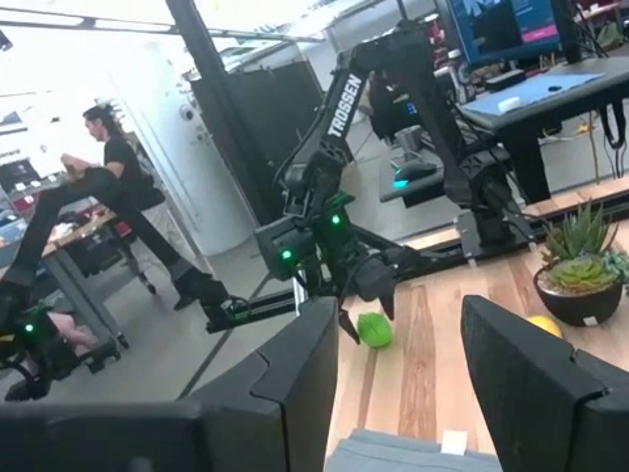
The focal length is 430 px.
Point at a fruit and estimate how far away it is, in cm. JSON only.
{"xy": [374, 329], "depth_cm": 63.8}
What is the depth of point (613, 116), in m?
1.39
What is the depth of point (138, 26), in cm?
361.1
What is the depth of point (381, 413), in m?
0.53
